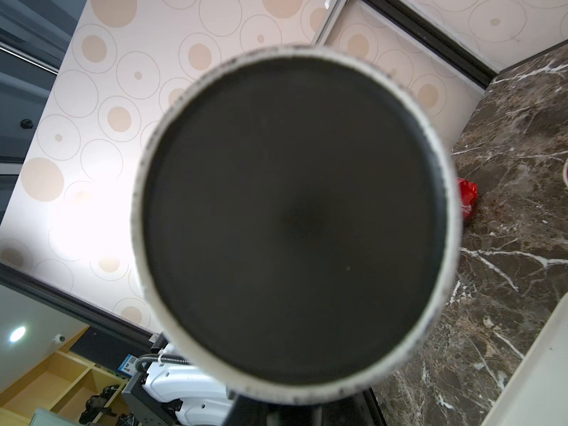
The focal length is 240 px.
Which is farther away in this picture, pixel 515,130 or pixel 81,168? It would be pixel 81,168.
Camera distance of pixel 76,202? It's roughly 64.9 centimetres from the lens.
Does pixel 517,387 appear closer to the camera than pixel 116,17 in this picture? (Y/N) Y
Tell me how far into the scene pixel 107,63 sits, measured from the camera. 60.4 centimetres or so.
